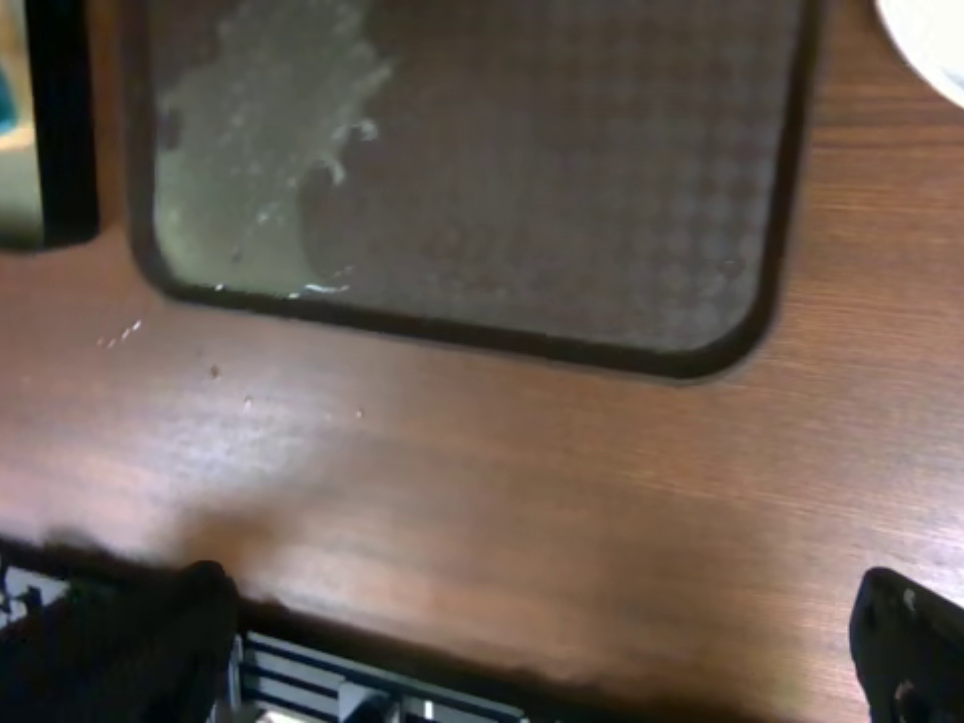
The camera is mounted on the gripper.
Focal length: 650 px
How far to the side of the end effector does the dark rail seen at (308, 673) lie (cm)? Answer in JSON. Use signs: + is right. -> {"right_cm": -16.1}
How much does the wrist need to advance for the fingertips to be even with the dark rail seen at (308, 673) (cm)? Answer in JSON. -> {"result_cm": 24.2}
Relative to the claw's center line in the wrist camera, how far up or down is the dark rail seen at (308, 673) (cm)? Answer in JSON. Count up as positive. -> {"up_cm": -31.1}
